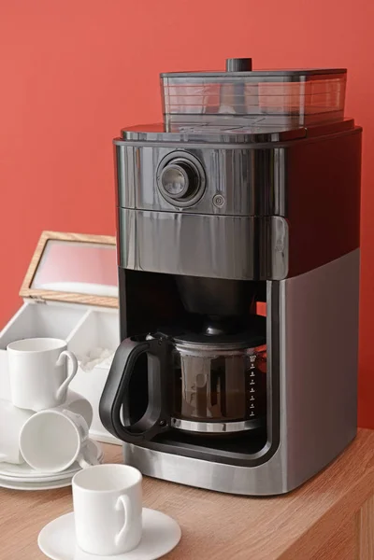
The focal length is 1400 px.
**Question:** Estimate the true distance between the surface at (365, 103) and the modern coffee maker at (238, 279). [m]
**Answer:** Roughly 0.33 m

**Question:** Any idea how far the white ceramic cup at (107, 509) is from the glass carafe at (218, 386) (m)?
**Answer:** Roughly 0.19 m

**Question:** I'd like the distance from the camera to the modern coffee maker at (238, 279). [m]
**Answer:** Roughly 1.27 m

**Question:** Quick check: how far is the surface at (319, 60) from the surface at (243, 332) (m)?
**Answer:** Roughly 0.35 m

**Question:** Report the depth value at the surface at (243, 332). [m]
**Answer:** Roughly 1.36 m

**Question:** From this vantage point, how far off is the glass carafe at (218, 386) (m)?
**Answer:** Roughly 1.33 m

**Question:** If I'm looking through this camera, how far away is the white ceramic cup at (107, 509) (m)?
**Answer:** Roughly 1.19 m

**Question:** What's the distance to the carafe lid at (225, 339) from the camera position (m)?
**Answer:** Roughly 1.33 m

